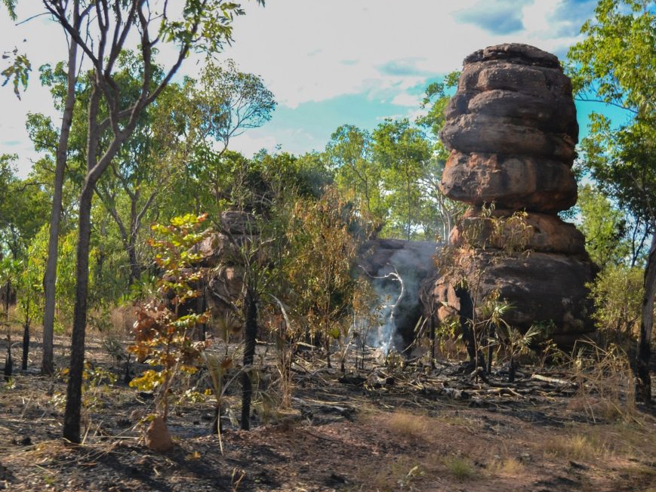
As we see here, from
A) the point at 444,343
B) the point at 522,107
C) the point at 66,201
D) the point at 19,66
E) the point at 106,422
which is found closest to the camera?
the point at 19,66

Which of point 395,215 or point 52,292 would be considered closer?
point 52,292

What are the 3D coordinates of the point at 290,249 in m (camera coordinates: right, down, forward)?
(-0.78, 0.07, 15.27)

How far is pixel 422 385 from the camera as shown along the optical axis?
14.6 m

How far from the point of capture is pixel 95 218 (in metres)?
43.0

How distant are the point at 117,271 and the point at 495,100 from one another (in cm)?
1778

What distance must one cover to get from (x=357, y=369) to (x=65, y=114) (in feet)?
26.3

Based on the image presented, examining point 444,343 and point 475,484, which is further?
point 444,343

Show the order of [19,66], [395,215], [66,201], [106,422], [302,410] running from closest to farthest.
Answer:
[19,66] → [106,422] → [302,410] → [66,201] → [395,215]

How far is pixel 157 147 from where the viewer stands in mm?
29341

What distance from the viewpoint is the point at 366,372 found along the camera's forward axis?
1607cm

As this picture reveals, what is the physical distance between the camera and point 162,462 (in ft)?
24.7

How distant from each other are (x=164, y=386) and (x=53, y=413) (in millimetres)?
2995

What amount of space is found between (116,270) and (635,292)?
21410mm

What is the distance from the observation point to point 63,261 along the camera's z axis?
20103 mm

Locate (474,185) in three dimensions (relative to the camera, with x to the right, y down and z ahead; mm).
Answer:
(4803, -1992, 24469)

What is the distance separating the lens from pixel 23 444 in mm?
7905

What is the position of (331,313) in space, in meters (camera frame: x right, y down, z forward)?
(0.06, 1.43, 15.59)

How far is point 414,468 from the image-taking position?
8.23 meters

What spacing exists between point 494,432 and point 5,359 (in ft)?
33.0

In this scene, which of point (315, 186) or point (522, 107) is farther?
point (315, 186)

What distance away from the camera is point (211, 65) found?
28.2 m

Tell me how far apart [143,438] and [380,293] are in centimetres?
1951
